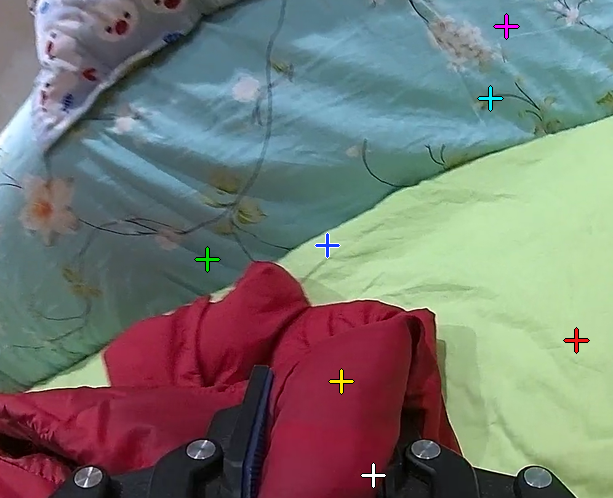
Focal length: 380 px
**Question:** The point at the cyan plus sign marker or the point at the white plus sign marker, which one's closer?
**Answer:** The point at the white plus sign marker, by the look of it.

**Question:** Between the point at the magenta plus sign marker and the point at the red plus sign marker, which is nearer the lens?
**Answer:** The point at the red plus sign marker is nearer.

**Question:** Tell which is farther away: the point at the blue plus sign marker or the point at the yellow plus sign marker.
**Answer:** The point at the blue plus sign marker lies farther out.

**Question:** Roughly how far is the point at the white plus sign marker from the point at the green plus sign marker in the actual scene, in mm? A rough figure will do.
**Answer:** It comes to 418 millimetres.

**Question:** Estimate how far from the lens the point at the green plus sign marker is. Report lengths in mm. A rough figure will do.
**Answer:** That's 466 millimetres.

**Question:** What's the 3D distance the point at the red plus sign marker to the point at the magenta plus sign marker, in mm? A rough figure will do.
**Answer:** Straight line: 348 millimetres.

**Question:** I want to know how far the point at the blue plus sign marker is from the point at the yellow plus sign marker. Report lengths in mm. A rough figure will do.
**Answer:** Approximately 330 millimetres.

